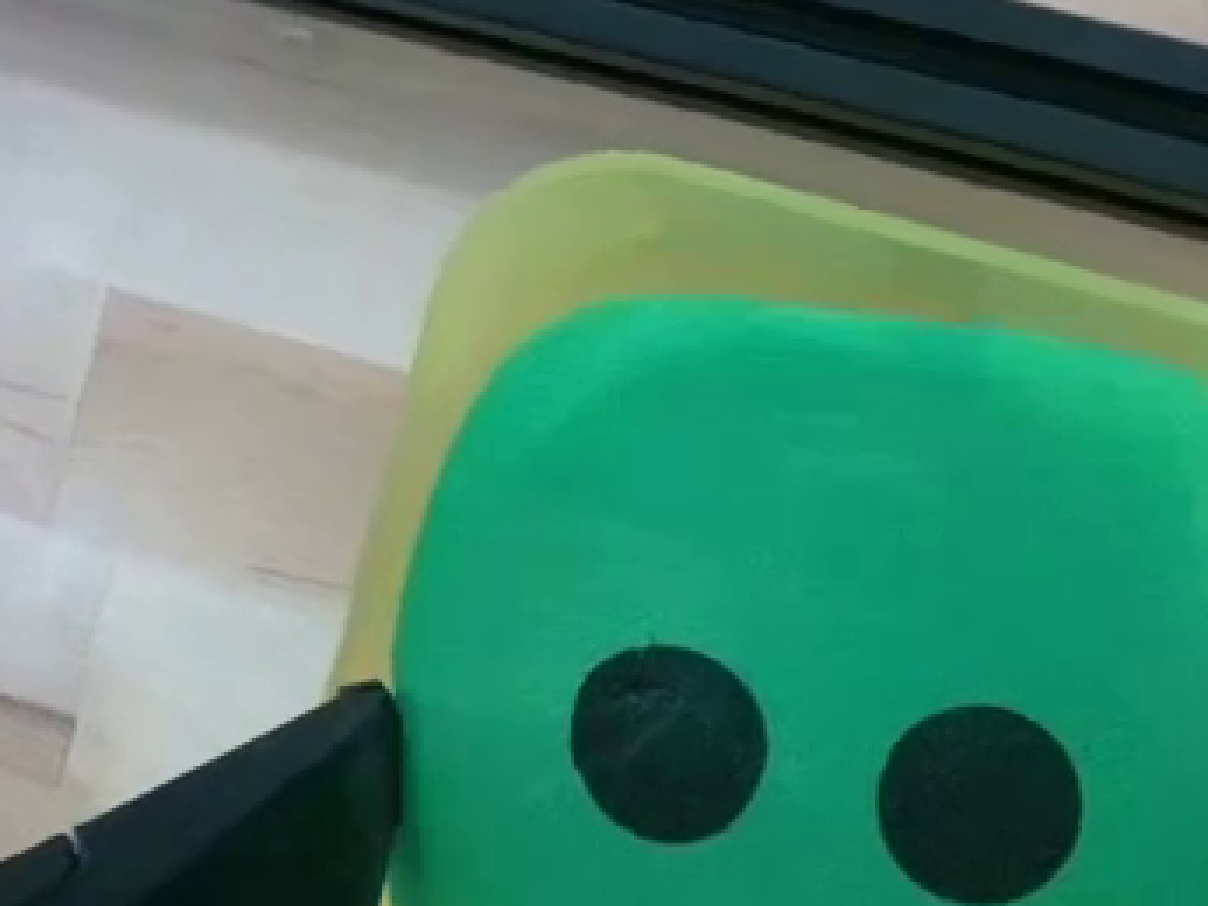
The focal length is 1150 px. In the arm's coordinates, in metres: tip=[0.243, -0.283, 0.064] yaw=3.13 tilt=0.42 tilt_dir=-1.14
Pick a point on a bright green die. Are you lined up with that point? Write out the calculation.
Bright green die: at (831, 788)
Where the gripper would land: (852, 751)
Error right in the image ≈ 0.000 m
Error up in the image ≈ -0.002 m
Image right, in the arm's axes = (cos(yaw), sin(yaw)) = (cos(3.13), sin(3.13)) = (-1.000, 0.012)
Image up, in the arm's axes = (-sin(yaw), cos(yaw)) = (-0.012, -1.000)
Move = error right * image right + error up * image up = 0.000 * (-1.000, 0.012) + (-0.002) * (-0.012, -1.000) = (0.000, 0.002) m
New position = tip + move = (0.243, -0.283) + (0.000, 0.002) = (0.243, -0.281) m
Distance to move = sqrt(0.000^2 + 0.002^2) = 0.002 m
Lined up (within 0.02 m)? 0.002 < 0.02, so yes
